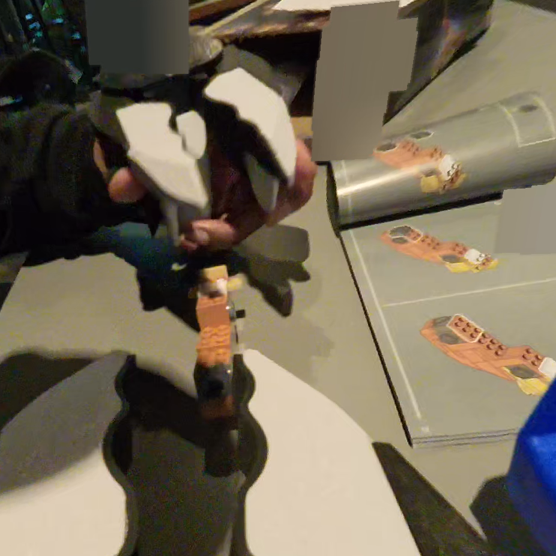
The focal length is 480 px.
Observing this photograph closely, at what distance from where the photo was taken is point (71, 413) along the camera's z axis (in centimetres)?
9.0

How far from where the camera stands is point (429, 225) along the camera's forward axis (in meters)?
0.35

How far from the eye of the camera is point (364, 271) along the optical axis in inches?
12.39

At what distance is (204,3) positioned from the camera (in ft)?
6.18

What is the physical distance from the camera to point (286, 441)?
0.299 feet

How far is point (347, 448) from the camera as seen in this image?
0.09 metres

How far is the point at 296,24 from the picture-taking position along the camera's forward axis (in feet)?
1.82
